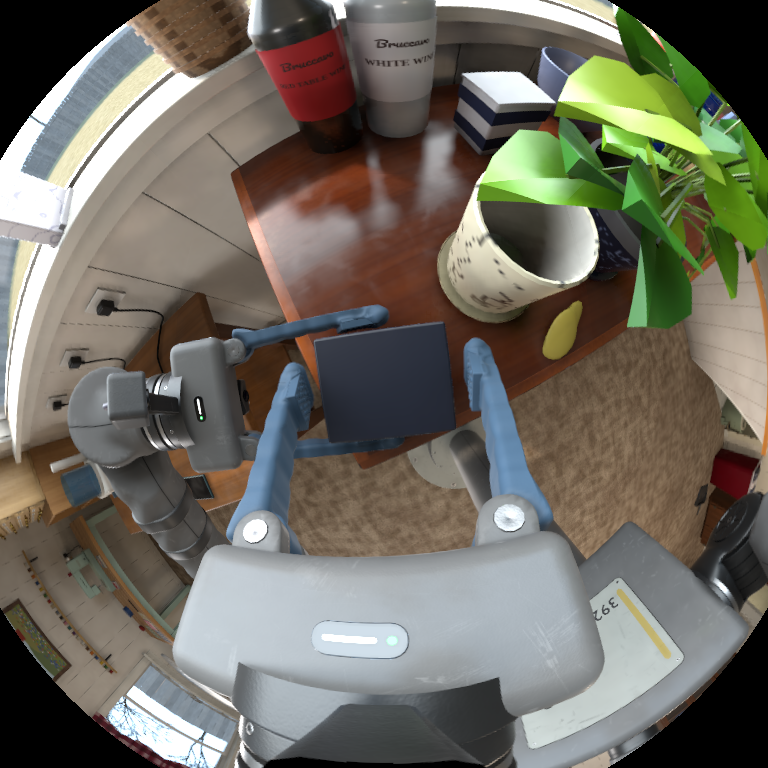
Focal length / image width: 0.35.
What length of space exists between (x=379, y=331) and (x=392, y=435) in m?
0.07

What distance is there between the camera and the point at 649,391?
1155mm

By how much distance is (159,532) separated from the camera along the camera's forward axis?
0.17 meters

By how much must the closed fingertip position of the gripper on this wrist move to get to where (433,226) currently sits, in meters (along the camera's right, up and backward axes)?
(0.048, 0.149, -0.056)

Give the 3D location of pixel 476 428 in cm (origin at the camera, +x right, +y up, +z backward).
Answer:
(41.0, -19.7, -112.9)

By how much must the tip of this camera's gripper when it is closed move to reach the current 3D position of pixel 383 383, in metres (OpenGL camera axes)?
(-0.001, -0.008, 0.010)

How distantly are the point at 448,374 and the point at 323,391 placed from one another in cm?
8.0

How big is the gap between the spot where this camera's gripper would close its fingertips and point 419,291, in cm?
10.7

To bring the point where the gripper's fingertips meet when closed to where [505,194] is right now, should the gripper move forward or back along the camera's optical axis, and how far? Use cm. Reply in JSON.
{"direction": "back", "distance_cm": 11.0}

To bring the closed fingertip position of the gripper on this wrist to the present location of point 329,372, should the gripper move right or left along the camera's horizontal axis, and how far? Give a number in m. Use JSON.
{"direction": "left", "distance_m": 0.036}

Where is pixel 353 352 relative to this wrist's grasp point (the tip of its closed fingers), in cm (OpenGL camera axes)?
(-2.0, 1.2, 1.1)

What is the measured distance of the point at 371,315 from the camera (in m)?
0.20

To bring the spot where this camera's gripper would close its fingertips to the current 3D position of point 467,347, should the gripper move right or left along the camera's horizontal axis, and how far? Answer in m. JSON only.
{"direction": "right", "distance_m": 0.050}

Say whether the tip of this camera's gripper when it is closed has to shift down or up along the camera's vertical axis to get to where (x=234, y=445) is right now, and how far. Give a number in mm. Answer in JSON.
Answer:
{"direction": "down", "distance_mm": 53}

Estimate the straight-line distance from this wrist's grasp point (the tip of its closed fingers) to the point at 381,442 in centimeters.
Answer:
6.8

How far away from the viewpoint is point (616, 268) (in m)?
0.18

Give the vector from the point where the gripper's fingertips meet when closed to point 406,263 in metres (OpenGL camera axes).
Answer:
(0.021, 0.107, -0.062)

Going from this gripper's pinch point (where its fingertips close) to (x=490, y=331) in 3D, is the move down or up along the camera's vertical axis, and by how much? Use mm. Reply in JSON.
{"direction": "up", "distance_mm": 42}

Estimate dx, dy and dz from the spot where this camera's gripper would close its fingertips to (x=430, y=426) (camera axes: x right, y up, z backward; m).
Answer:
(0.029, -0.035, 0.010)
